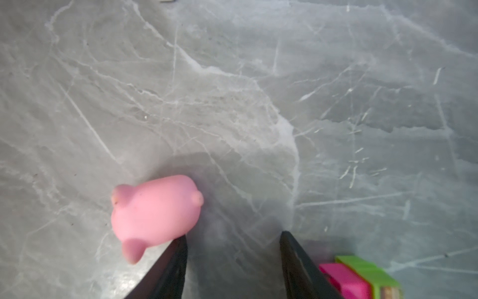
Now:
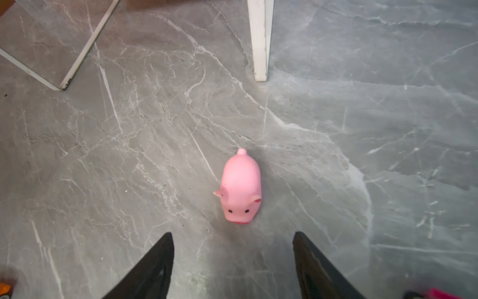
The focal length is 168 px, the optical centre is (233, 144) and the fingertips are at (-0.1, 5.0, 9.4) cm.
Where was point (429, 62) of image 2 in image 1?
out of view
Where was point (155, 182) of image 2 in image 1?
[20, 172]
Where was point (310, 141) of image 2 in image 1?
[234, 90]
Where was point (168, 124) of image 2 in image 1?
[26, 79]
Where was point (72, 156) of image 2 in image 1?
out of view
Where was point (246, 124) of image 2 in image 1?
[148, 72]
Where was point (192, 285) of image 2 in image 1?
[95, 291]
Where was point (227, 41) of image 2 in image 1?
out of view
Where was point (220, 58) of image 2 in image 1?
out of view
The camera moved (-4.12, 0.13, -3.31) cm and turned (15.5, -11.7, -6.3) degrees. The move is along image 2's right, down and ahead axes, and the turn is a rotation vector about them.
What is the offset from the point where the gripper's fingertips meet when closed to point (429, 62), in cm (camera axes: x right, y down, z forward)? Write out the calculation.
Same point in image 1: out of view, so can't triangulate
Depth by eye ~ 15.2 cm
Right of the camera ~ 17.8 cm
Down from the camera ~ -7.0 cm
Offset = (right, down, depth) - fingertips = (17.8, -7.0, 15.2) - (-0.1, 5.0, 9.4) = (17.9, -12.0, 5.8) cm
If I closed now, would that point be between the fingertips? no
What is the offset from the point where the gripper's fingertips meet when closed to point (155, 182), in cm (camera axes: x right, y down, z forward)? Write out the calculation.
Same point in image 1: (20, 172)
Lens distortion: small
With the camera's turn undone = (20, 172) rotated by (-15.5, 11.7, 6.3) degrees = (80, 192)
Parallax in x = 80 - 155 = -75 px
Pixels from centre = 80 - 233 = -153 px
Depth = (focal length * move right - pixels from centre * move ahead) / parallax = (168 * (-4.12) - (-153) * (-3.31)) / (-75) = (-692.16 - 506.43) / (-75) = -1198.59 / (-75) = 16.0 cm
Right of the camera ~ -7.3 cm
Down from the camera ~ 3.4 cm
Offset = (right, down, depth) - fingertips = (-7.3, 3.4, 16.0) - (-0.1, 5.0, 9.4) = (-7.2, -1.6, 6.6) cm
If I closed now, would that point be between the fingertips? no
